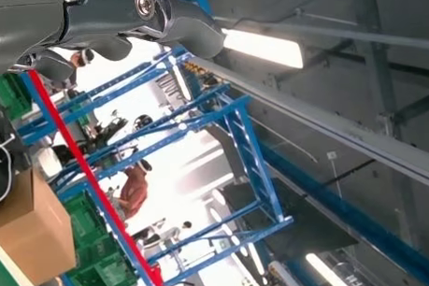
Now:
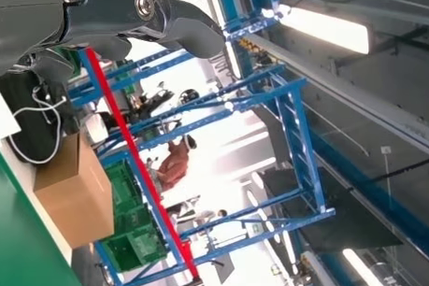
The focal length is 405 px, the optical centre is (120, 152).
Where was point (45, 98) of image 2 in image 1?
out of view
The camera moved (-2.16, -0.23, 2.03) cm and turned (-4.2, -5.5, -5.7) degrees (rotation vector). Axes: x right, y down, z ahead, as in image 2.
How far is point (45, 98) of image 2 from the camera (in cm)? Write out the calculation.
Same point in image 1: out of view, so can't triangulate
Depth by eye ≈ 89.2 cm
